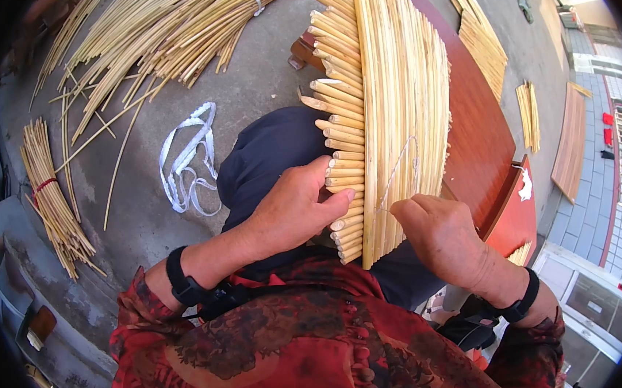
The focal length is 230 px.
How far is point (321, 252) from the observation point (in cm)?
32.7

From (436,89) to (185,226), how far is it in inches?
30.70

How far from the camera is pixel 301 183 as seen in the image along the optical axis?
195mm

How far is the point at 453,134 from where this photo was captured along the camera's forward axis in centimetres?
55.8

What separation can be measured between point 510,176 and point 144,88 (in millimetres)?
1370

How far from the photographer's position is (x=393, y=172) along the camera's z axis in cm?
28.8

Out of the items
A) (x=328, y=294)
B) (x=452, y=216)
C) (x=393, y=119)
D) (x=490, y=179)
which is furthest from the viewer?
(x=490, y=179)

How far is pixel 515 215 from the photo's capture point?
674mm

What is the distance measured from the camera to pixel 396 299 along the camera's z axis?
0.37 m

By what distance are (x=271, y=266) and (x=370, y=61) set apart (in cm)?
30.4

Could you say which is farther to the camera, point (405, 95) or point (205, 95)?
point (205, 95)

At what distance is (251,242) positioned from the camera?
19.6 cm

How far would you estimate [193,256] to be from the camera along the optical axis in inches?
7.79

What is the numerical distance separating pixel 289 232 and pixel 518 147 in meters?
1.62

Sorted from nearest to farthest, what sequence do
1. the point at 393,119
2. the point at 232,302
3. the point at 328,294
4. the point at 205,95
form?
the point at 232,302, the point at 328,294, the point at 393,119, the point at 205,95

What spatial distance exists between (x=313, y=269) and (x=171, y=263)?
0.19 m

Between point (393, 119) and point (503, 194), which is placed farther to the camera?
point (503, 194)

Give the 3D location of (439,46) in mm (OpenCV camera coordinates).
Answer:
(319, -372, 404)

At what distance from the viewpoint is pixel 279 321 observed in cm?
17.6

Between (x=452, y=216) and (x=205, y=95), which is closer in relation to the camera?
(x=452, y=216)

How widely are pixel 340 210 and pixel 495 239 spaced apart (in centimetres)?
84.5

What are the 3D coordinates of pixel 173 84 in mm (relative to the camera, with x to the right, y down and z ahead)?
(-407, -319, 511)

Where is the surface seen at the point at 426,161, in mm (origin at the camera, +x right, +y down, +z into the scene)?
(224, -64, 395)
